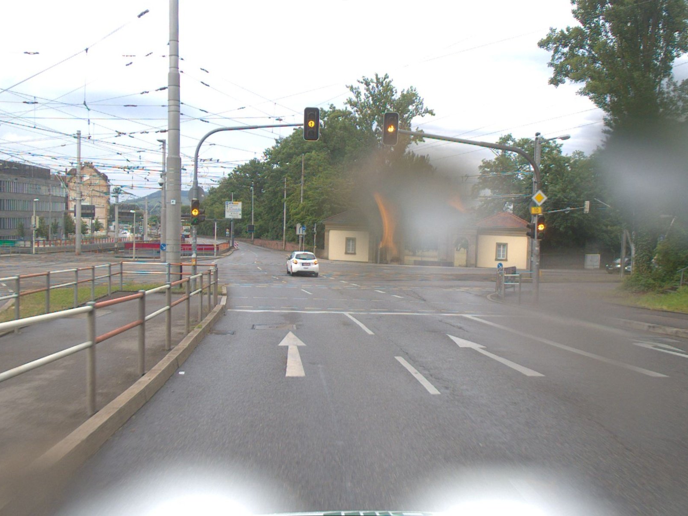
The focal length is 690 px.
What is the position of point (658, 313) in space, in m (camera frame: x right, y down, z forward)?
(9.22, 1.55, 20.37)

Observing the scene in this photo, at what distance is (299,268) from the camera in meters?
41.8

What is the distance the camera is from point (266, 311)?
19508 mm

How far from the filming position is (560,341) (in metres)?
14.0

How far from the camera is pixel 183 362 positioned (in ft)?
31.8

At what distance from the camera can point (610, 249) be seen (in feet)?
256

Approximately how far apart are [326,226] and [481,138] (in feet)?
163

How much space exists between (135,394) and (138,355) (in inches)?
122

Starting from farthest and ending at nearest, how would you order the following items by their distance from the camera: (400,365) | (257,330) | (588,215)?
(588,215)
(257,330)
(400,365)

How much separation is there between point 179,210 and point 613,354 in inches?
652

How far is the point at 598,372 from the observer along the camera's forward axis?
10.0 m

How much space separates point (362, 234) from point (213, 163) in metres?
44.2

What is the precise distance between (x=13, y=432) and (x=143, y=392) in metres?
1.75

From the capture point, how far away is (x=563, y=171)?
74981 millimetres

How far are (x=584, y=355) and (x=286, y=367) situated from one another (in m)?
5.19

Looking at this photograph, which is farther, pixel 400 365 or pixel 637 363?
pixel 637 363

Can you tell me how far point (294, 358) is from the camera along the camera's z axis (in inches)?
424

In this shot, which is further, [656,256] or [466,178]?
[466,178]

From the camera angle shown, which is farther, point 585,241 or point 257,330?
point 585,241

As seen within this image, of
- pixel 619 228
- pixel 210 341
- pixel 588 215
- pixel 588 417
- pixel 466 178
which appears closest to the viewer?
pixel 588 417

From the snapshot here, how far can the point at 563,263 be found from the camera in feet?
247

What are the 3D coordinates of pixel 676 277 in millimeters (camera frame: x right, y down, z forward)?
(14025, 763, 29323)

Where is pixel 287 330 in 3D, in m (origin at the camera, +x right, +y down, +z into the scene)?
(-1.19, 1.47, 14.65)
